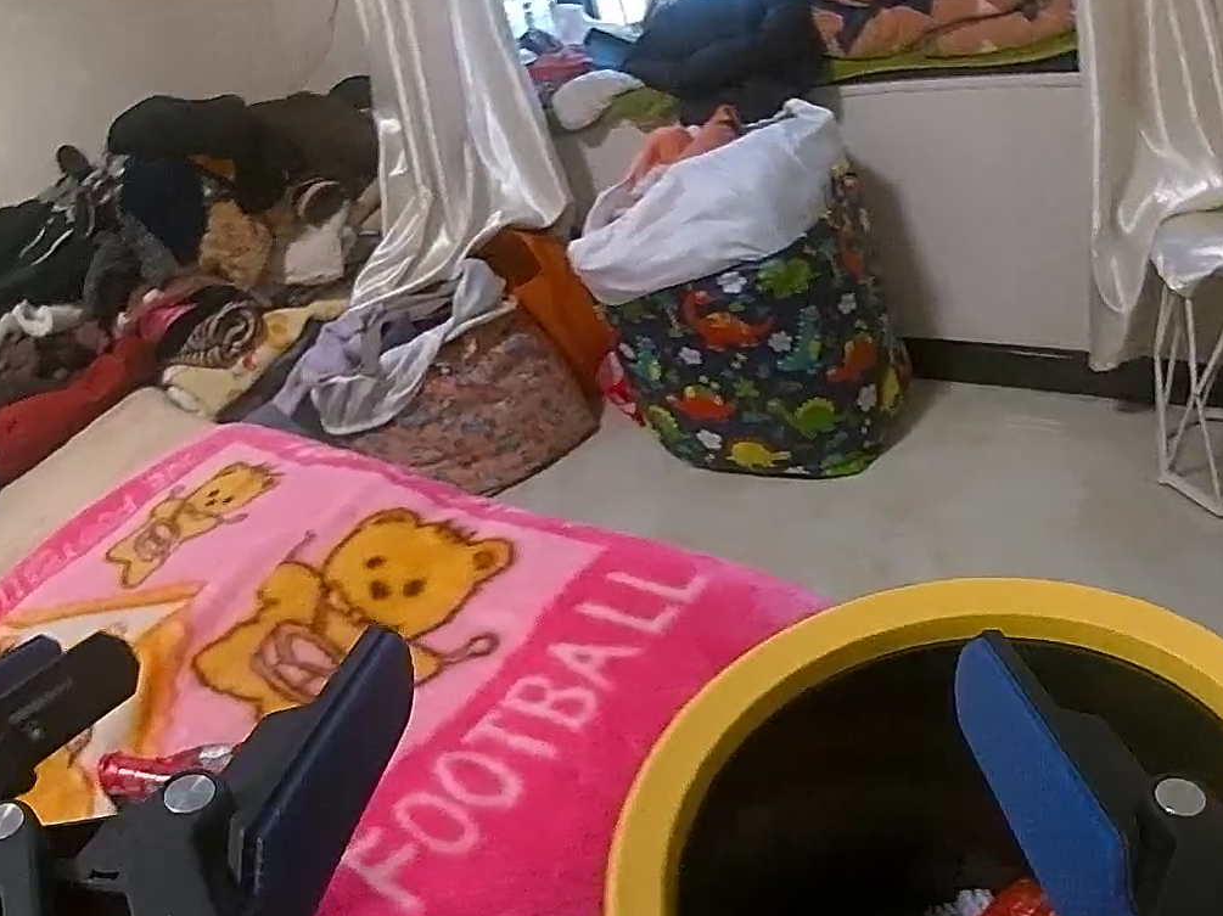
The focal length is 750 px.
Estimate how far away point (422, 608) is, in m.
0.436
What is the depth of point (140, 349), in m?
1.423
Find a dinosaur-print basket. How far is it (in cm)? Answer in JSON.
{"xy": [774, 364], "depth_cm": 120.5}
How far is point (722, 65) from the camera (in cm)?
137.0
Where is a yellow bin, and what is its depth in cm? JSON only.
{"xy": [814, 781], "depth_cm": 30.8}
